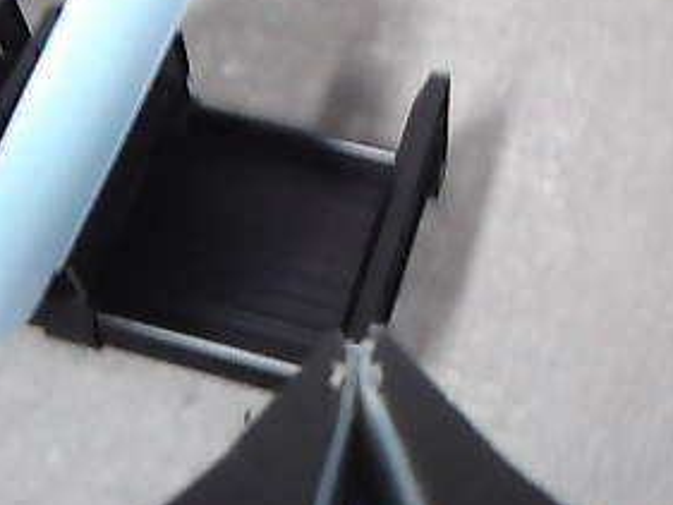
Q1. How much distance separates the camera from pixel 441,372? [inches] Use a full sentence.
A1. The distance between the lens and pixel 441,372 is 17.3 inches.

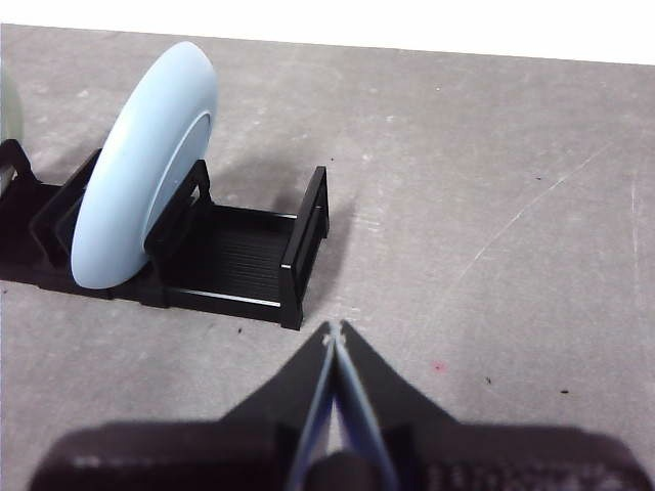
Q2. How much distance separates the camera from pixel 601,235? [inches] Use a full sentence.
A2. The distance between the lens and pixel 601,235 is 17.3 inches.

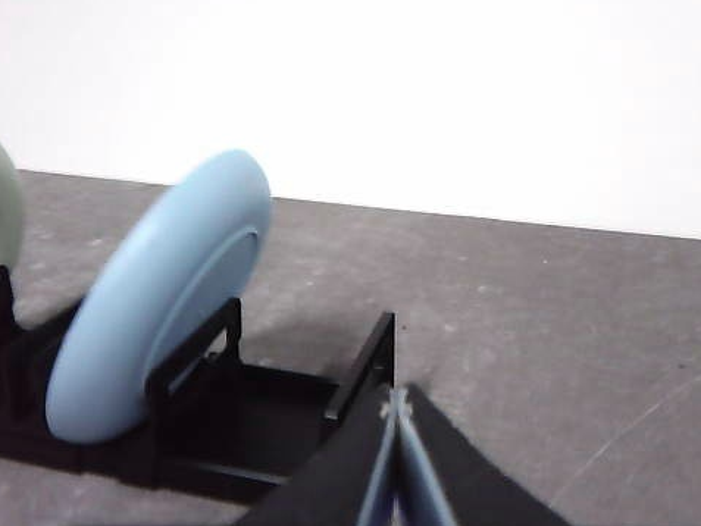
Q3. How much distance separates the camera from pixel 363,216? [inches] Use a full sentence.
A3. The distance between the lens and pixel 363,216 is 32.1 inches.

